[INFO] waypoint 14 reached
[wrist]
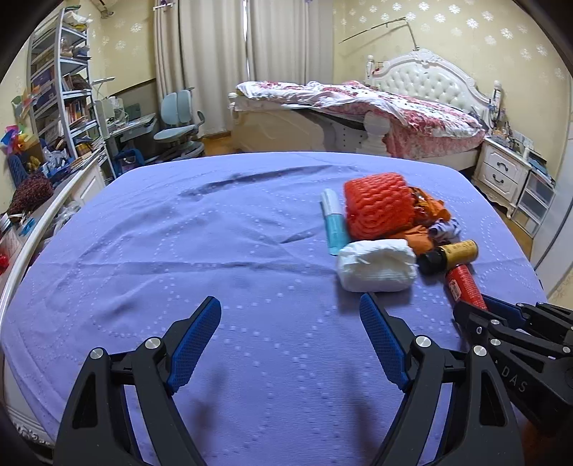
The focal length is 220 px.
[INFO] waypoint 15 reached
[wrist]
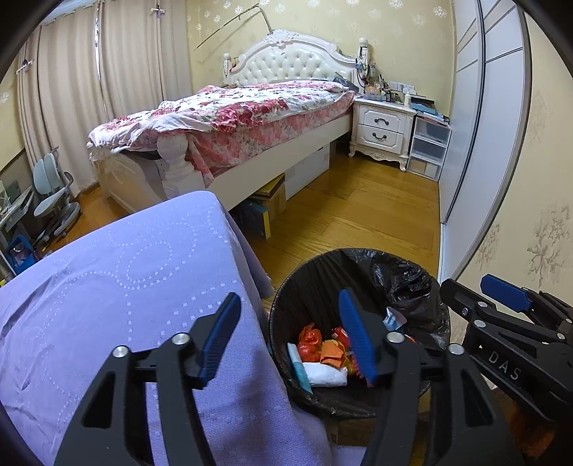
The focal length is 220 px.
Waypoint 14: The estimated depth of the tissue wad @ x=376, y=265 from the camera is 15.0 cm.
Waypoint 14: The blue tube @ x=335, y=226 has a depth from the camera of 21.9 cm.
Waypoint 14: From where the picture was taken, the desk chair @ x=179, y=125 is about 201.0 cm away.
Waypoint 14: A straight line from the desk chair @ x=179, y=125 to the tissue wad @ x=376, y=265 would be 261.2 cm long.
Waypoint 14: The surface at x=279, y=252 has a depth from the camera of 20.4 cm.
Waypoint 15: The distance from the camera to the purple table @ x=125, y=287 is 16.9 cm.
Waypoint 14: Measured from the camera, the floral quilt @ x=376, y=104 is 56.2 cm away.
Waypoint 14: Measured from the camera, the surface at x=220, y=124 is 253.5 cm away.
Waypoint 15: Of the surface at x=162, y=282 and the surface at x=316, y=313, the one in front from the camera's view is the surface at x=162, y=282.
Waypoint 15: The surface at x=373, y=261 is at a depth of 36.3 cm.
